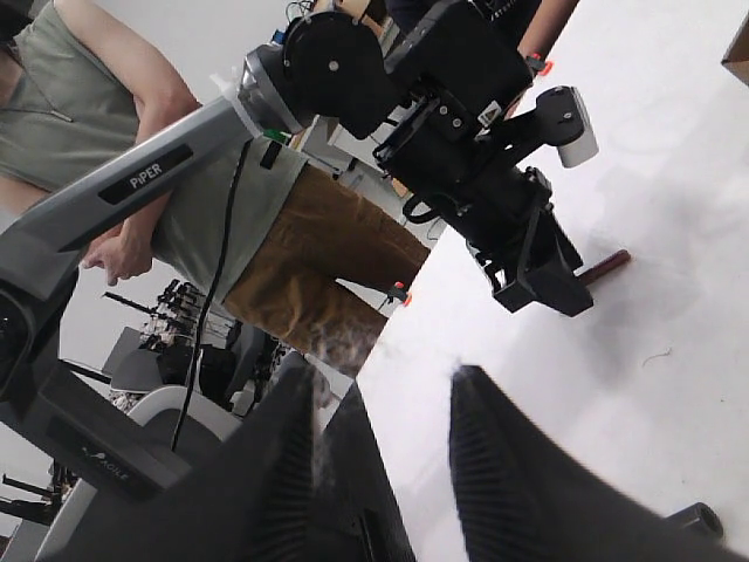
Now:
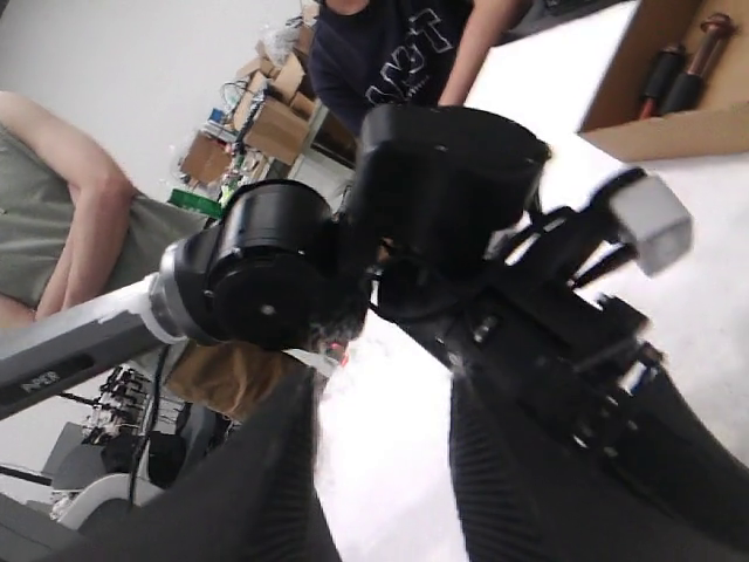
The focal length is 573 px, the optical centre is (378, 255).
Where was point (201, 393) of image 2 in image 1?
[257, 316]
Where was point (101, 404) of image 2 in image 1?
[158, 313]
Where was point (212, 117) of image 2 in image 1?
[275, 35]
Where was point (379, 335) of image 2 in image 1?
[445, 279]
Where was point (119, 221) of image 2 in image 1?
hidden
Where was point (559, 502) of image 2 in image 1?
on the gripper
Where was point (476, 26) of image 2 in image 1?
out of view
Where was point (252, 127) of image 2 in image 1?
hidden
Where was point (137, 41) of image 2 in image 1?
out of view
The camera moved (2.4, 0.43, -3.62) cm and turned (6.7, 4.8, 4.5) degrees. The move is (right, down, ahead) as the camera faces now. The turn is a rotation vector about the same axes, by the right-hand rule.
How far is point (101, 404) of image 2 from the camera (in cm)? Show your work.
Same point in image 1: (158, 313)
Lens distortion: small
With the camera's turn undone = (158, 313) rotated by (-6.7, -4.8, -4.5) degrees = (104, 405)
Disparity in x = 104 - 101 = 3 px, too small to triangulate
Depth by eye ≈ 278.6 cm
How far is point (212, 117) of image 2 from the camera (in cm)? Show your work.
Same point in image 1: (275, 35)
Lens distortion: small
With the camera's turn undone = (275, 35) rotated by (-6.7, -4.8, -4.5) degrees = (215, 116)
Disparity in x = 215 - 212 = 3 px, too small to triangulate
Depth by eye ≈ 304.6 cm
